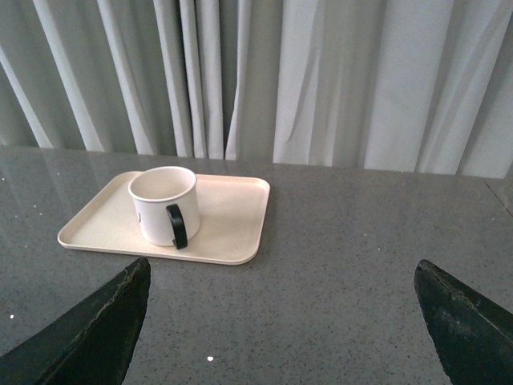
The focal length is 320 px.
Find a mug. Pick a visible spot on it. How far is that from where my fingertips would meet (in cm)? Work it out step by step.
Where the fingertips would meet: at (281, 268), depth ≈ 10.0 cm
Mug: at (157, 218), depth ≈ 43.2 cm
Forward = object depth - fingertip depth = 43.2 - 10.0 = 33.2 cm
Right of the fingertips ≈ -14.2 cm
Down from the fingertips ≈ 0.8 cm
Straight-line distance = √(forward² + right² + down²) = √(33.2² + (-14.2)² + 0.8²) = 36.1 cm
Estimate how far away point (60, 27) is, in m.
0.611
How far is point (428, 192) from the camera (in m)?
0.591
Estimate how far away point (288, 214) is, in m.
0.535
